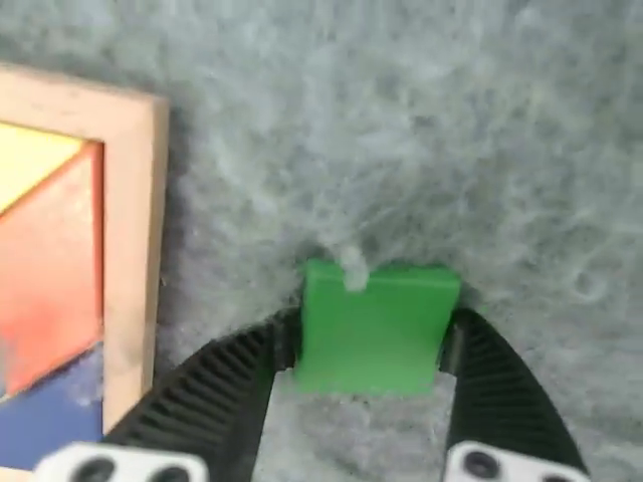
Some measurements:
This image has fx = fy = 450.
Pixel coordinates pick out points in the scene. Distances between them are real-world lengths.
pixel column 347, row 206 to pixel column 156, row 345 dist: 65 mm
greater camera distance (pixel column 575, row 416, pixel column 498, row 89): pixel column 575, row 416
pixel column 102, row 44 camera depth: 92 mm
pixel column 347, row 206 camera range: 105 mm
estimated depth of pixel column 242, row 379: 95 mm
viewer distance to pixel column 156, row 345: 122 mm
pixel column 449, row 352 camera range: 109 mm
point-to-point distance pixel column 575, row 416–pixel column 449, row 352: 51 mm
